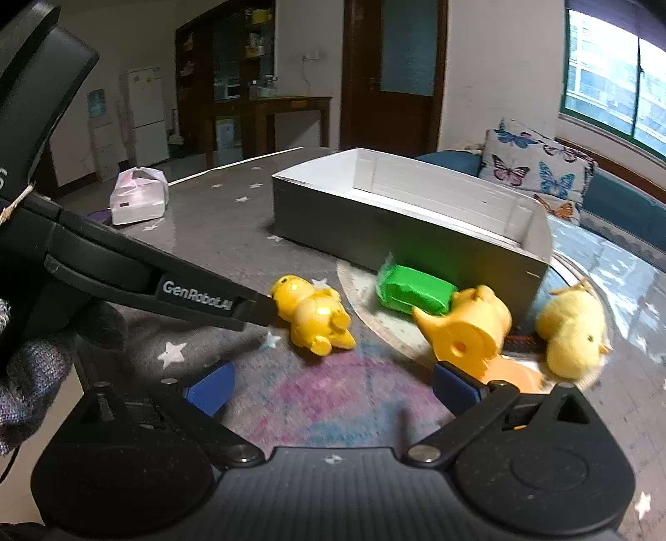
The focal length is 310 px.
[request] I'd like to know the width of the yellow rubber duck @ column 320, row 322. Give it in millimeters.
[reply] about 35 millimeters
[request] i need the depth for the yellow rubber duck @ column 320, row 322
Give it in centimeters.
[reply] about 19.1 centimeters
